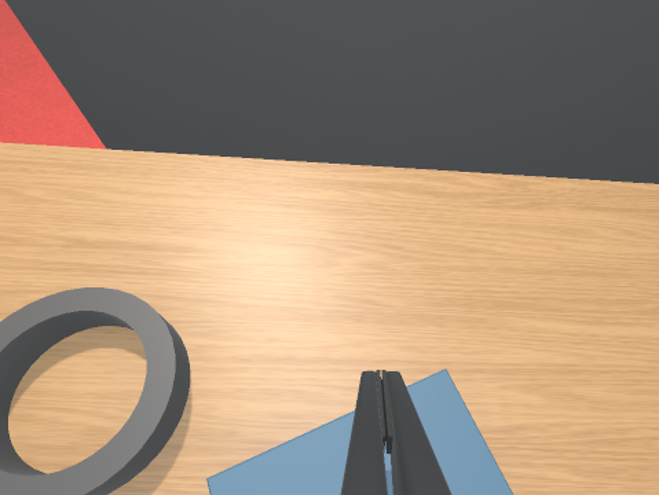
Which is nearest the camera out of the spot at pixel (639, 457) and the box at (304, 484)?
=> box at (304, 484)
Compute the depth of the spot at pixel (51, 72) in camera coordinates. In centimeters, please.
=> 150.5
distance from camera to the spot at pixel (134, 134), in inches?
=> 27.2
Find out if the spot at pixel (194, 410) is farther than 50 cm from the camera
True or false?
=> false
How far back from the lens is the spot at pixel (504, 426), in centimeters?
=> 20.0
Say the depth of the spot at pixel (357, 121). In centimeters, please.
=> 63.0
